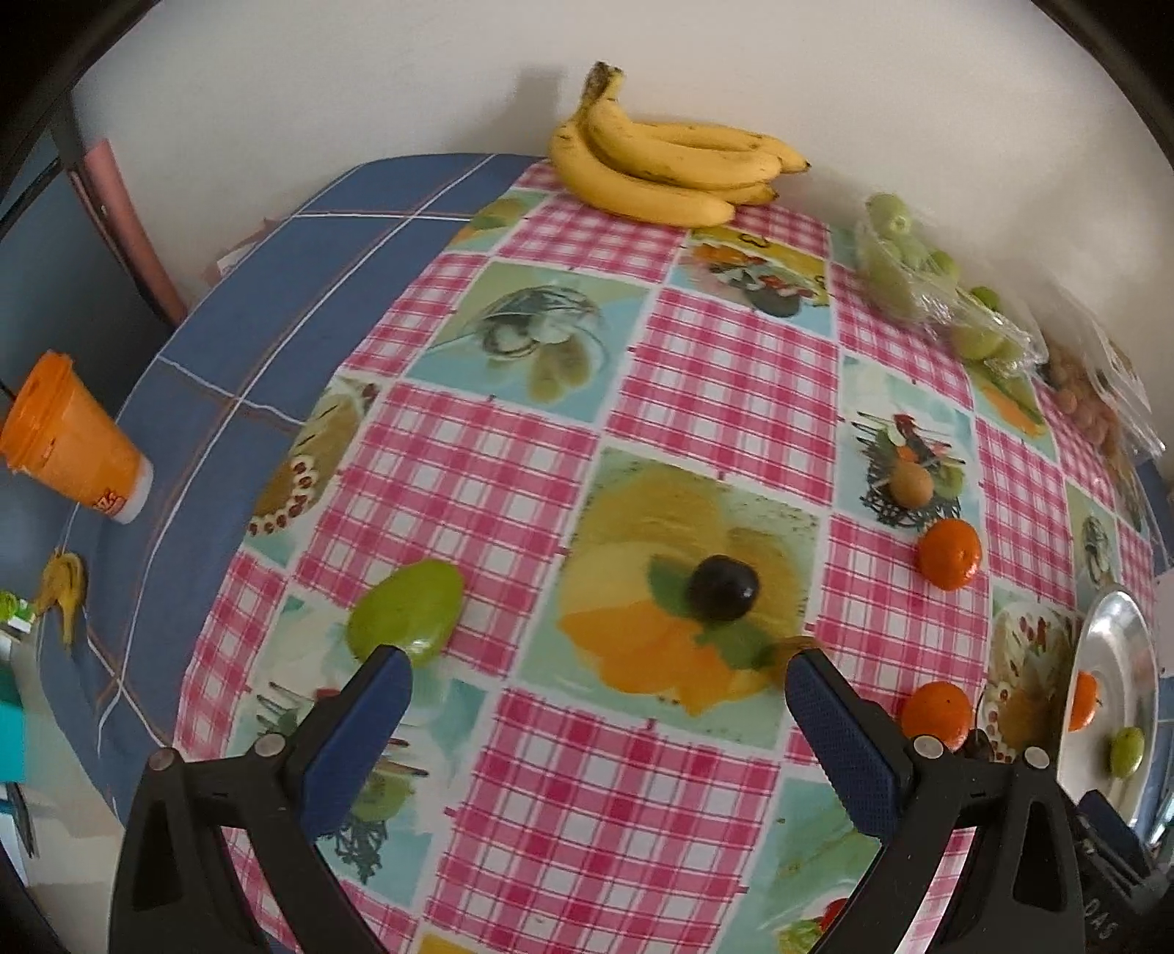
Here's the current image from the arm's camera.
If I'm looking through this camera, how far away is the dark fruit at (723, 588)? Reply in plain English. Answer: Maybe 17.0 centimeters.
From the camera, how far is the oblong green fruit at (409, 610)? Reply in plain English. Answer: That's 15.5 centimeters.
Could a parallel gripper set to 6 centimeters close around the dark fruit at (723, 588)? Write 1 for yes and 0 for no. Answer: 1
